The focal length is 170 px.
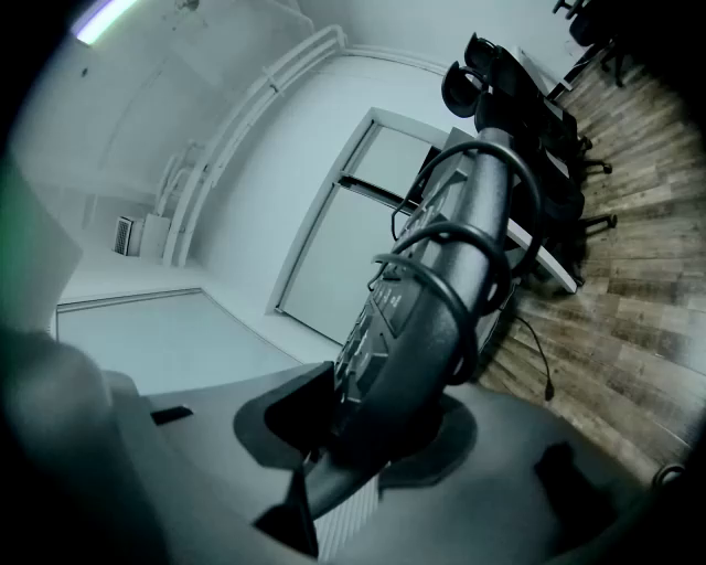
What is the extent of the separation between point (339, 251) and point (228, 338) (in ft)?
3.58

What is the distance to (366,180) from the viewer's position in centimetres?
140.3

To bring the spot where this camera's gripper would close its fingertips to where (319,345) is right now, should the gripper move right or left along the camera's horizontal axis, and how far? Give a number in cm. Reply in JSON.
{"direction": "left", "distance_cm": 31.5}

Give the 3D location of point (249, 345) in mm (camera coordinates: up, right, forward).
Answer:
(-440, -741, 1003)

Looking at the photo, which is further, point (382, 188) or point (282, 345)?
point (382, 188)

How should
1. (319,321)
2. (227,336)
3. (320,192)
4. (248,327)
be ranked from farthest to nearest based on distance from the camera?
1. (319,321)
2. (320,192)
3. (248,327)
4. (227,336)

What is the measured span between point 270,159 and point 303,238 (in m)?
0.89

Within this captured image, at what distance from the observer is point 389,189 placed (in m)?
1.37

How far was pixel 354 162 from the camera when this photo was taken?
1.40m

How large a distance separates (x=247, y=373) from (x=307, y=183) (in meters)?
1.46

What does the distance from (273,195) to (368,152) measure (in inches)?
39.39

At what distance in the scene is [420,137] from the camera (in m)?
1.28

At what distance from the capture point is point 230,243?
4.636 feet

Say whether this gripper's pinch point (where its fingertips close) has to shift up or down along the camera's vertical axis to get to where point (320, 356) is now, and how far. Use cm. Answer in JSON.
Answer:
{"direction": "down", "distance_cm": 53.4}

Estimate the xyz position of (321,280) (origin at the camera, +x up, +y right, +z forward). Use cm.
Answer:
(1.6, -31.3, 146.9)

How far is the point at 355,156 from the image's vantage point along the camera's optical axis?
4.544ft

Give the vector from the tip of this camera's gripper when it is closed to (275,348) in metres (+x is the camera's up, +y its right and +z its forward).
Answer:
(-0.431, -0.593, 1.007)

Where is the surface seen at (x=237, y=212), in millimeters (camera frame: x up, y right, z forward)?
(699, -1182, 1382)

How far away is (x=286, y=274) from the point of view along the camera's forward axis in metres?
1.46

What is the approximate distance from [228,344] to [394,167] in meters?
1.96

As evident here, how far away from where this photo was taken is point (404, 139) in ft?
4.32

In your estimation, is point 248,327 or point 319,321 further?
point 319,321

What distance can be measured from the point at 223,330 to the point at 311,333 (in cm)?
75.3

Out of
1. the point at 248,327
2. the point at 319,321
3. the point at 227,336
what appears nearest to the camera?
the point at 227,336

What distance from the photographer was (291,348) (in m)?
1.18

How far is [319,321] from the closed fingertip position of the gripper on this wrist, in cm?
145.8

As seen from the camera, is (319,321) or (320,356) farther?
(319,321)
